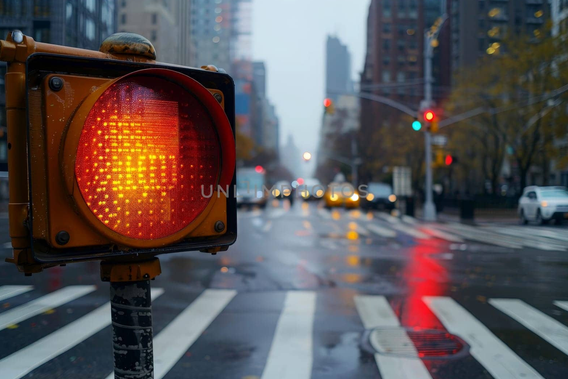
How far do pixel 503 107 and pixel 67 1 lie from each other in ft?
116

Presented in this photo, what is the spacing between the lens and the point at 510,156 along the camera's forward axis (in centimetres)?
4014

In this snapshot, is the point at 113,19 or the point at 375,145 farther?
the point at 375,145

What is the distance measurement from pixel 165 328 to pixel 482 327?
4.00m

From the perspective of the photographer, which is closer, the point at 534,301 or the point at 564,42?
the point at 534,301

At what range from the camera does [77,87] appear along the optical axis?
1460 millimetres

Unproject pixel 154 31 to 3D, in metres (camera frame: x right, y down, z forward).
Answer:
(-1.88, -2.30, 7.56)

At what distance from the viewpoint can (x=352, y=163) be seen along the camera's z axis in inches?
2547

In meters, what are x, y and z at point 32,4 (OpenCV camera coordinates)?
(-2.06, -1.51, 4.24)

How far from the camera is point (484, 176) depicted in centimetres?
4823

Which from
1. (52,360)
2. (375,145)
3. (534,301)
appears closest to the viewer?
(52,360)

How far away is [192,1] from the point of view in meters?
8.51

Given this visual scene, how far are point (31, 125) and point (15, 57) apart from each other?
0.67 ft

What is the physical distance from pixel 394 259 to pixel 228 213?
38.5 ft

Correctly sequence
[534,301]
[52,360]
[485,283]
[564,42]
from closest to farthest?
[52,360] < [534,301] < [485,283] < [564,42]

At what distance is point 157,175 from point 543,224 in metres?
19.7

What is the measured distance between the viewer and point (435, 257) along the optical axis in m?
13.4

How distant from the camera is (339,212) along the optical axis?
37815 mm

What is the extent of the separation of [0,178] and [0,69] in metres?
1.86

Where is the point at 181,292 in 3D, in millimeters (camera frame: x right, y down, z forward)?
(-1768, 1765, 8897)

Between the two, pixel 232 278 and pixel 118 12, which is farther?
pixel 232 278

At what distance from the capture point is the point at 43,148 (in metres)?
1.40

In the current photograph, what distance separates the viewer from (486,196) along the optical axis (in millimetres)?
41918
